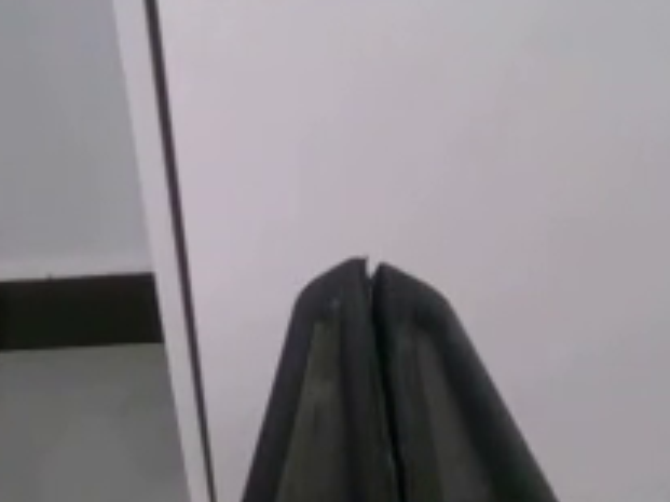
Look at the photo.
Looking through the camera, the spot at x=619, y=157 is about 42 cm away.
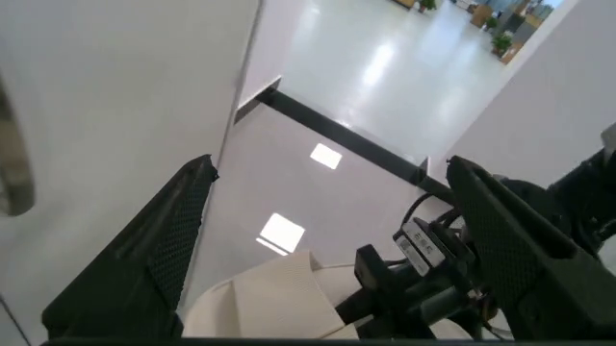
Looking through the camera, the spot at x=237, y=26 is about 31 cm away.
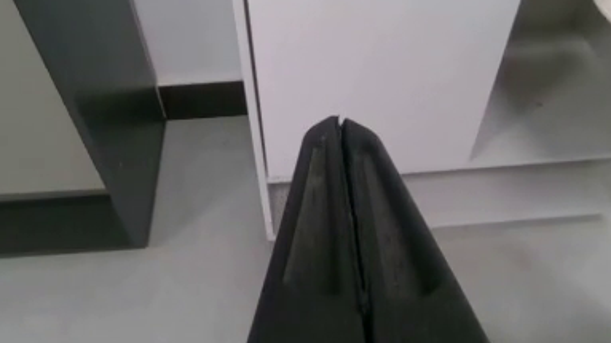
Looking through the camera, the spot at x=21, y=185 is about 62 cm away.
